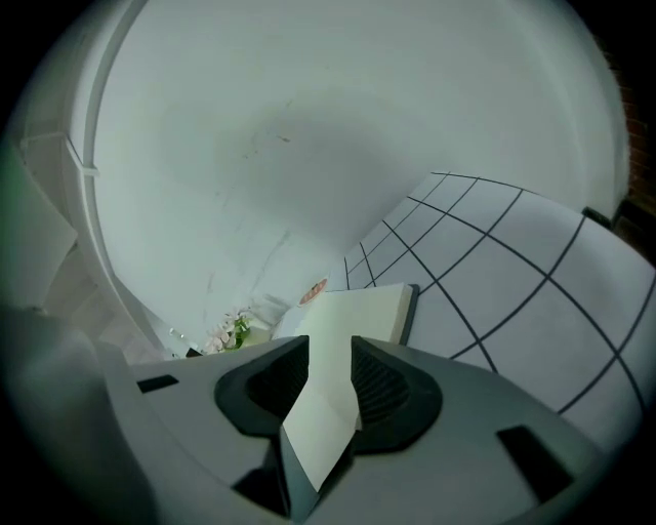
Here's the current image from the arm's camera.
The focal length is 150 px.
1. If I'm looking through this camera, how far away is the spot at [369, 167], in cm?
About 27.2 cm.
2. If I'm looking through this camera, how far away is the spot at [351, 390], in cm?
About 13.4 cm.
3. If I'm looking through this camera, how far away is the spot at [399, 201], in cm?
About 29.7 cm.
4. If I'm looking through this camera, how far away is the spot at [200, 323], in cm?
About 72.6 cm.
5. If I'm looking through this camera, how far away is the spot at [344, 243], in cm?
About 36.4 cm.
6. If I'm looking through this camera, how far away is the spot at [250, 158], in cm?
About 27.9 cm.
